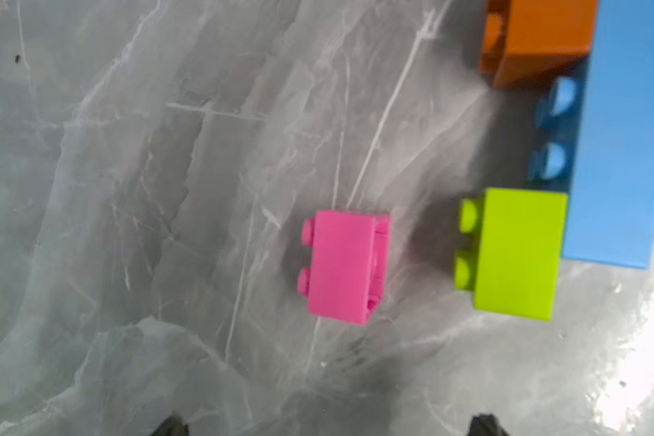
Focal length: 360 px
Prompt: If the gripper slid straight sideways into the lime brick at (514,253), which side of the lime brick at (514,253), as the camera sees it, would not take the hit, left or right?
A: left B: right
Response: B

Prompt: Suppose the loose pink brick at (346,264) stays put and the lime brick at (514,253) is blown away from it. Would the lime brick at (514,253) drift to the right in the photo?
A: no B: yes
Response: B

